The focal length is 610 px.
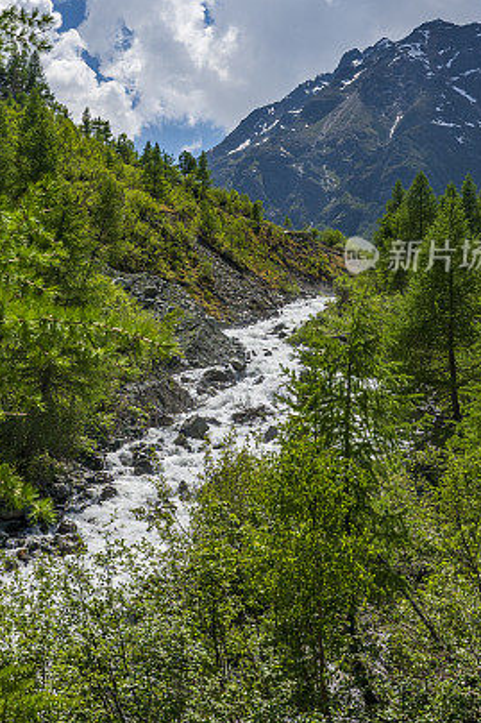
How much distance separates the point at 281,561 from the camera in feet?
31.8

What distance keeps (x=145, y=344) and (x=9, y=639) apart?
26.1ft

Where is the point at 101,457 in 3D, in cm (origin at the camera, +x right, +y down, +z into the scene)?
(-603, 386, 2628)

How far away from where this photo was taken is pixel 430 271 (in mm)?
31726

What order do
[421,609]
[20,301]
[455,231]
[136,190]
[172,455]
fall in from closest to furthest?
[20,301] → [421,609] → [172,455] → [455,231] → [136,190]

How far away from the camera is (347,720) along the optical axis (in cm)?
1002

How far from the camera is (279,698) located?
9.67 meters

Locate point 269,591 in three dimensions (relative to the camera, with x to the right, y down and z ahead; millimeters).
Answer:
(312, 3187, 9679)

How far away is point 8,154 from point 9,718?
3515 centimetres

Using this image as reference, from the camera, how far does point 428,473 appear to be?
25807mm

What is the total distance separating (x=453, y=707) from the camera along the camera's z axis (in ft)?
32.2

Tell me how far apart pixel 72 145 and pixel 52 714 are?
58.7m

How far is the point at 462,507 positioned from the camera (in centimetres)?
1613

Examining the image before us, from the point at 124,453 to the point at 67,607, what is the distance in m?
17.3

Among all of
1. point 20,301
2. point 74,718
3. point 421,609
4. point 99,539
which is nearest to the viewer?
point 20,301

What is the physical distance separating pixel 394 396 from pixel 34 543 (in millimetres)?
11624

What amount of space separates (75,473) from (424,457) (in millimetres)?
13599

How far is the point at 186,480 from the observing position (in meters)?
24.0

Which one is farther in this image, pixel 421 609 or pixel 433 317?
pixel 433 317

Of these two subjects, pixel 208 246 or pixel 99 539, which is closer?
pixel 99 539

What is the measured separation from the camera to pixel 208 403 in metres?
33.4

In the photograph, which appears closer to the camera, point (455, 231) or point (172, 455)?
point (172, 455)

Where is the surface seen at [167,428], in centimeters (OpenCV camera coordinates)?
(-366, 297, 2988)
